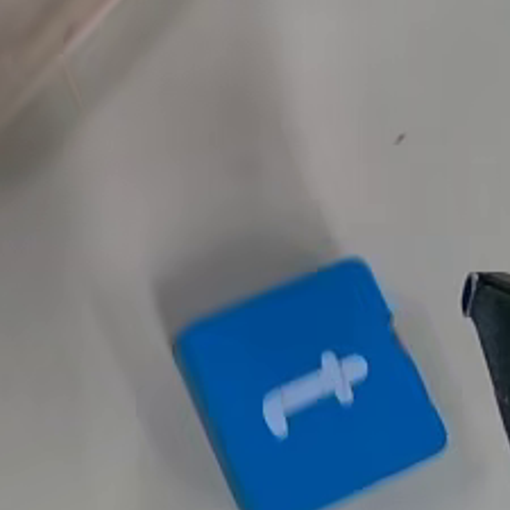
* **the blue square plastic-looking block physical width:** 3.2 cm
